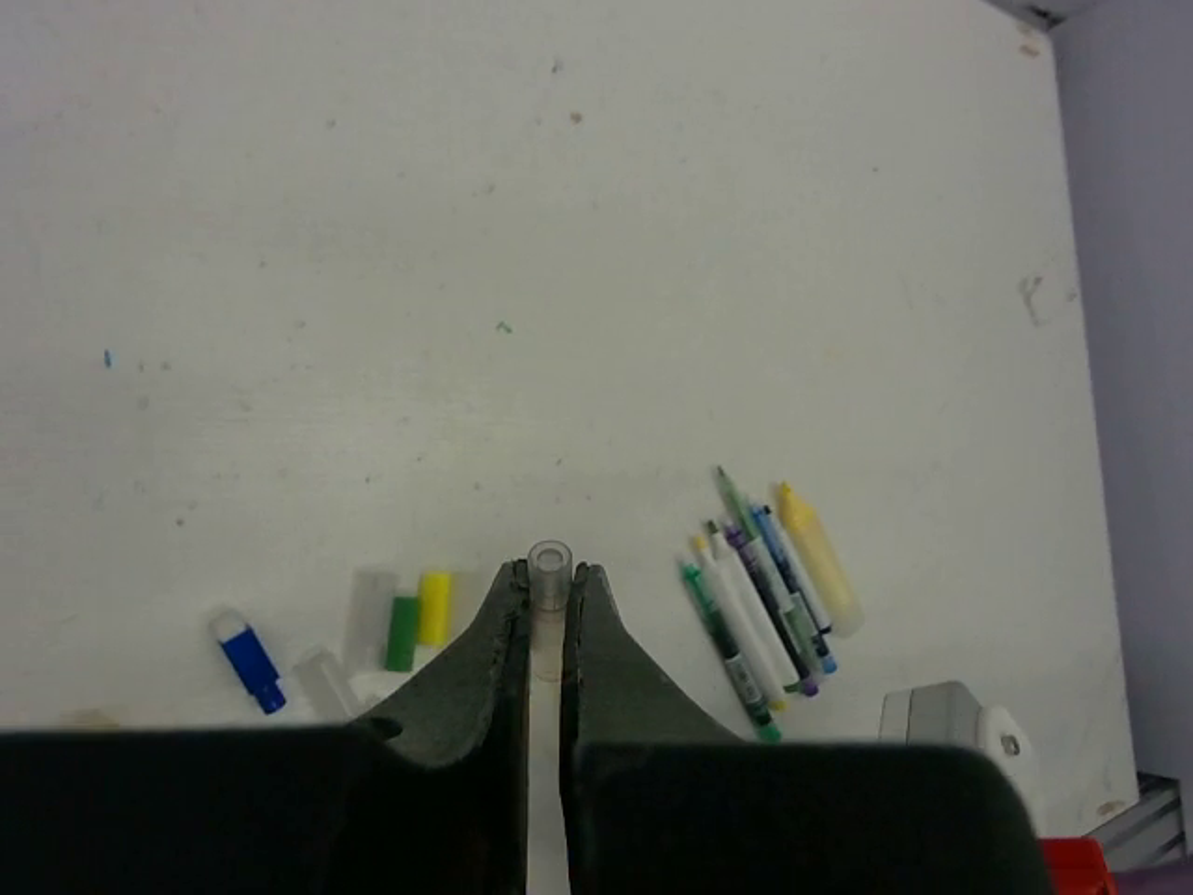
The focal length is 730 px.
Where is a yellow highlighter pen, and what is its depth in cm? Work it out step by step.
Location: (796, 513)
Edge pixels: (782, 483), (853, 631)
Span in the image = sqrt((853 - 782)**2 + (631 - 483)**2) = 164 px
Real span ~ 10.1 cm
Distance = focal length * real span / span in the image = 730 * 10.1 / 164 = 45.0 cm
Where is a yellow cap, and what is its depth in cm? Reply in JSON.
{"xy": [437, 582], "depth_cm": 31.2}
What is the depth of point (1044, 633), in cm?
57.3
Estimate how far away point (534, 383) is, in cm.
35.1
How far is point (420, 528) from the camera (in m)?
0.315
